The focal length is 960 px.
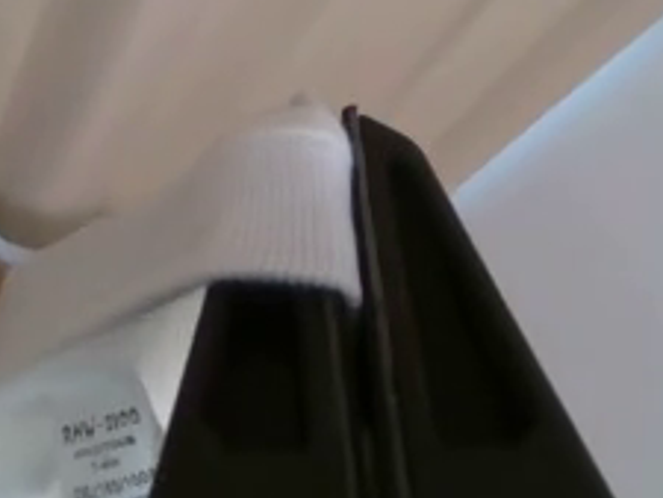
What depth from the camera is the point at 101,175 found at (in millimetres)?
1151

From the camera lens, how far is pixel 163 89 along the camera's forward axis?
1013 millimetres

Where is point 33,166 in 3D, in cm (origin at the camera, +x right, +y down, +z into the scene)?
(-35.9, -9.9, 111.7)

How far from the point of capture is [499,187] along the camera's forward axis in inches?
51.64

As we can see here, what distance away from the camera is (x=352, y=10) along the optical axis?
3.114ft

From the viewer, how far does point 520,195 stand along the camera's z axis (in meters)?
1.27

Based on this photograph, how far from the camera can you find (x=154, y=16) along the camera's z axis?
0.90 metres

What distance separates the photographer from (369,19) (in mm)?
970

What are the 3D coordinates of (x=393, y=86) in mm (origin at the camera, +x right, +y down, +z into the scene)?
(71, -188, 1097)

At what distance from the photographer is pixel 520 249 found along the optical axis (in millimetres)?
1268

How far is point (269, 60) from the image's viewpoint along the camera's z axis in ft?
3.30
